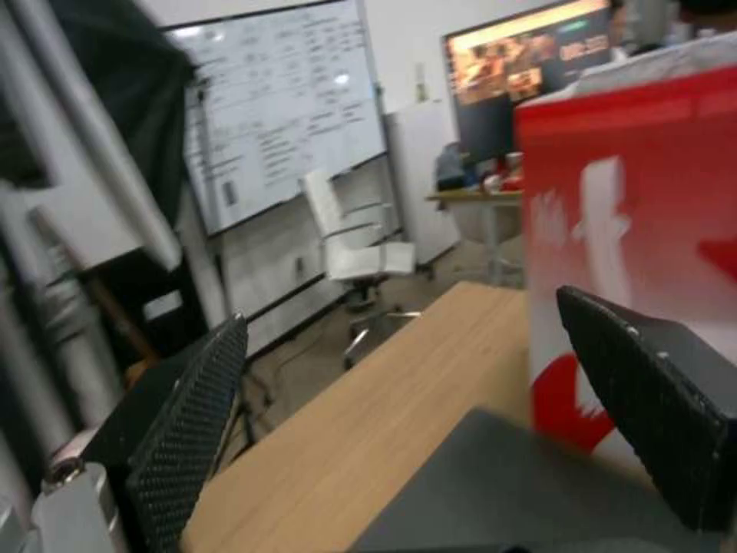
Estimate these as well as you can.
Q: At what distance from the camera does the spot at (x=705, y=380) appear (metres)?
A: approximately 0.073 m
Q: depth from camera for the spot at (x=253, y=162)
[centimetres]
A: approximately 233.6 cm
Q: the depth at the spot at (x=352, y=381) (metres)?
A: approximately 0.671 m
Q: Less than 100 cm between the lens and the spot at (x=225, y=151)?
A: no
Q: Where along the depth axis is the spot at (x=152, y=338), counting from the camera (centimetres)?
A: approximately 224.1 cm
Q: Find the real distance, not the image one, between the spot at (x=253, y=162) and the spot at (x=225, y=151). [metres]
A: approximately 0.175 m
